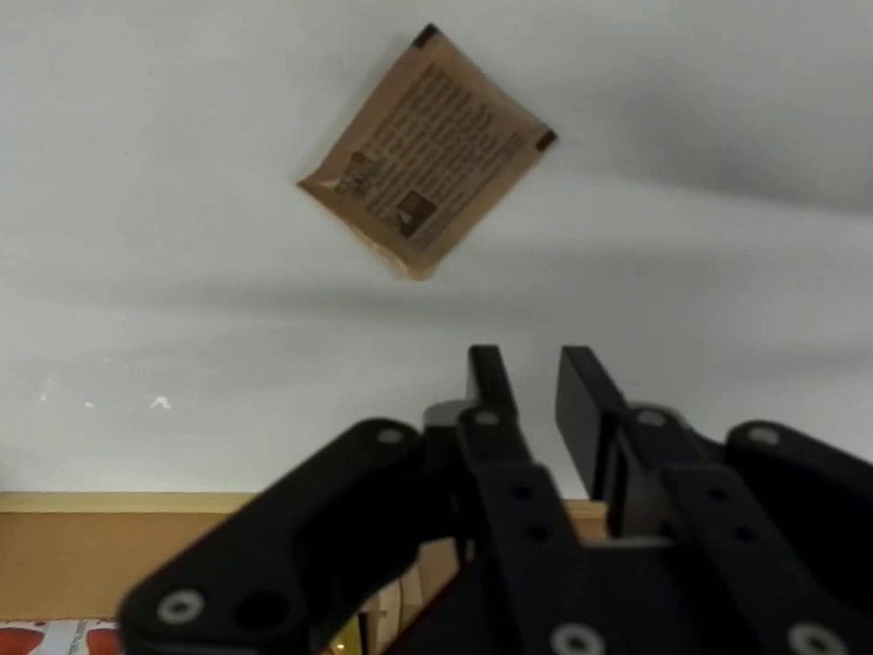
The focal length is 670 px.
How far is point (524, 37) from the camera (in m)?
0.174
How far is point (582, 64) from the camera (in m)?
0.181
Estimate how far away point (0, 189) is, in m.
0.182
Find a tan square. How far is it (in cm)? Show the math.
Location: (424, 156)
Edges: (356, 235), (492, 82)
Size in the image = √((492 − 356)² + (235 − 82)²) = 205 px
True size ≈ 5.9 cm
Distance = focal length × true size / size in the image = 670 × 5.9 / 205 = 19.3 cm
